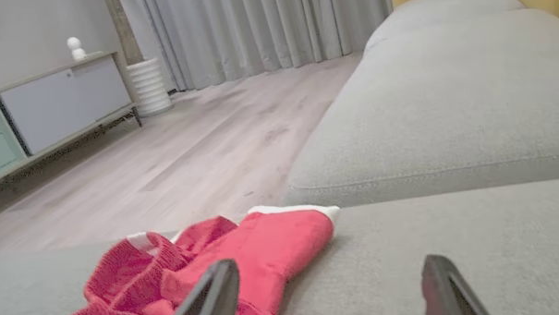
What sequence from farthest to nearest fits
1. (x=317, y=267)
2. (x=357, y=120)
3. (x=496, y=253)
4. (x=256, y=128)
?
(x=256, y=128) > (x=357, y=120) > (x=317, y=267) > (x=496, y=253)

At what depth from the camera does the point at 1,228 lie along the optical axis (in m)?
1.981

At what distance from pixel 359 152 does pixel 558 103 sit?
260 millimetres

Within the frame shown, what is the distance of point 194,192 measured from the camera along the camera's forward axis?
173.2cm

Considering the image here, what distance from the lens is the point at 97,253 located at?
1.630 ft

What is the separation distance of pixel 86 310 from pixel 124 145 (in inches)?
104.33

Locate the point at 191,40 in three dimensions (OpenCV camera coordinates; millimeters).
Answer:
(-712, -948, 4057)

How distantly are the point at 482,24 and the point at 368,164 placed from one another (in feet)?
2.789

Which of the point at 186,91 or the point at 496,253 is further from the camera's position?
the point at 186,91

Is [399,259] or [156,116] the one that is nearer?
[399,259]

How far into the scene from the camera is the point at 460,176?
53.5cm

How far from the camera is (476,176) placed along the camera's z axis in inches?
20.77

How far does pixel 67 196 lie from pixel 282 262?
2088mm

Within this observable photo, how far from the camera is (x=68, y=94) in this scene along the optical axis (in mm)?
2669

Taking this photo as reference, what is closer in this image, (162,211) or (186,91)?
(162,211)

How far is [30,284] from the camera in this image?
1.516ft

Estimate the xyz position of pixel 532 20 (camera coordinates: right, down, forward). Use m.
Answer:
(0.631, -0.341, 1.141)

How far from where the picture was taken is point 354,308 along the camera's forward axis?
268 millimetres

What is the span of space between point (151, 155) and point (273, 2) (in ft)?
6.116

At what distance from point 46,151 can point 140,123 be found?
2.992 feet

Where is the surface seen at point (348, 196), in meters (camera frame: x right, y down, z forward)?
(0.090, 0.050, 0.583)

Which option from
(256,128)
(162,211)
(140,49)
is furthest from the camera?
(140,49)

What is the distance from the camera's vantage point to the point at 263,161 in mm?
1841
